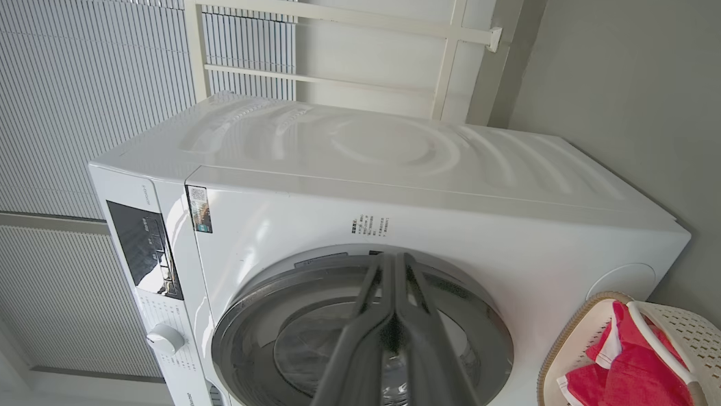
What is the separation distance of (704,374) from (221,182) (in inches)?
24.61

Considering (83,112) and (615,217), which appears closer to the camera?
(615,217)

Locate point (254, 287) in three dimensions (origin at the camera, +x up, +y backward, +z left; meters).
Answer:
(-0.118, -0.469, 0.148)

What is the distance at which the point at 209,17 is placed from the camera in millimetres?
1195

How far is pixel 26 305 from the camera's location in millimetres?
1834

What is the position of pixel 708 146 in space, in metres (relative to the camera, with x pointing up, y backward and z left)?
(0.093, -0.491, -0.554)

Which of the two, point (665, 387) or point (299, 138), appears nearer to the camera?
point (665, 387)

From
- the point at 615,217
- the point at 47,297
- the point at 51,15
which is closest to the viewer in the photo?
the point at 615,217

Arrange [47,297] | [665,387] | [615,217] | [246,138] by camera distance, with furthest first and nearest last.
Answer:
[47,297] > [246,138] > [615,217] > [665,387]

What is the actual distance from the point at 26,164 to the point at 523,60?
6.816 ft

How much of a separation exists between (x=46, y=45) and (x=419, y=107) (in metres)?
1.431

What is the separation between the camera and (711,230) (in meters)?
0.460

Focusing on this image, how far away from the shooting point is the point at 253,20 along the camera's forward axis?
47.25 inches

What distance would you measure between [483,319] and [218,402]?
0.552m

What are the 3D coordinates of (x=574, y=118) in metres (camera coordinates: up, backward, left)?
(0.230, -0.890, -0.577)

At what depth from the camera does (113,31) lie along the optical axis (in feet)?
4.333

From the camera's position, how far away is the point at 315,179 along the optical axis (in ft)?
1.624

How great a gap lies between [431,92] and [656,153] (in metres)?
0.891

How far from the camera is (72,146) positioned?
1.535 m

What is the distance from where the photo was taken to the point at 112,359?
1.955m

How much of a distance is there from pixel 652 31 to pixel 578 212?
0.484m

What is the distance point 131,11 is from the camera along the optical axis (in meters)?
1.276

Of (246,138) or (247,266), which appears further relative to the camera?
(246,138)
